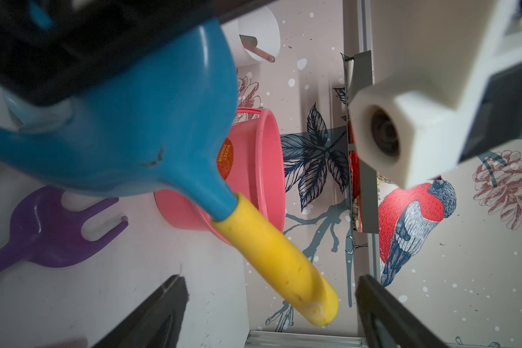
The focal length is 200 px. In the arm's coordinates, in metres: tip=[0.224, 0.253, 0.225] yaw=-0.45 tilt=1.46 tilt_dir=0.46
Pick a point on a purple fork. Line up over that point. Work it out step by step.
Purple fork: pixel (47, 240)
Going straight down, the gripper lands at: (273, 284)
Error right in the image ≈ 0.028 m, after correcting for the viewing angle (in raw pixels, the point is left of the landing spot)
Error up in the image ≈ 0.026 m
Image right, in the arm's axes = (cos(yaw), sin(yaw)) = (cos(-0.45), sin(-0.45)) = (0.900, -0.435)
Image up, in the arm's axes = (-sin(yaw), cos(yaw)) = (0.435, 0.900)
Move = error right × image right + error up × image up = 0.028 × (0.900, -0.435) + 0.026 × (0.435, 0.900) = (0.037, 0.011) m
Goal = tip + move = (0.224, 0.253) + (0.037, 0.011) = (0.261, 0.264) m
Length of the move = √(0.037² + 0.011²) = 0.039 m
Lined up to begin with (within 0.02 m)? 0.039 ≥ 0.02, so no
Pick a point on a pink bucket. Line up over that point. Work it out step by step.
Pink bucket: pixel (251, 155)
Going straight down, the gripper lands at: (273, 284)
Error right in the image ≈ 0.109 m, after correcting for the viewing angle (in raw pixels, the point is left of the landing spot)
Error up in the image ≈ 0.134 m
Image right, in the arm's axes = (cos(yaw), sin(yaw)) = (cos(-0.45), sin(-0.45)) = (0.900, -0.435)
Image up, in the arm's axes = (-sin(yaw), cos(yaw)) = (0.435, 0.900)
Move = error right × image right + error up × image up = 0.109 × (0.900, -0.435) + 0.134 × (0.435, 0.900) = (0.156, 0.073) m
Goal = tip + move = (0.224, 0.253) + (0.156, 0.073) = (0.380, 0.326) m
Length of the move = √(0.156² + 0.073²) = 0.172 m
Lined up to begin with (within 0.02 m)? 0.172 ≥ 0.02, so no
